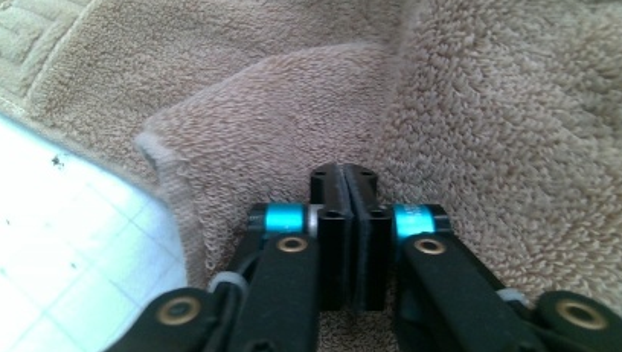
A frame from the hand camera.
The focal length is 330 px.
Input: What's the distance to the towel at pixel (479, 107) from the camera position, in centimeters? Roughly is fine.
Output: 10 cm
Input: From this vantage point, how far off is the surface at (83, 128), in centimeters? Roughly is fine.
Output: 14 cm
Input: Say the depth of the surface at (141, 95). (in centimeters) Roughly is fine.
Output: 13 cm
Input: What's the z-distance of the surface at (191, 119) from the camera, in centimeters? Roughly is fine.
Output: 11 cm
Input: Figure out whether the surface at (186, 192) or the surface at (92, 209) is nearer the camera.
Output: the surface at (186, 192)
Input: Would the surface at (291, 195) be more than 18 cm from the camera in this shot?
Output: no
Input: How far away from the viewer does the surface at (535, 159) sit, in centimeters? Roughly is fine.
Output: 9 cm
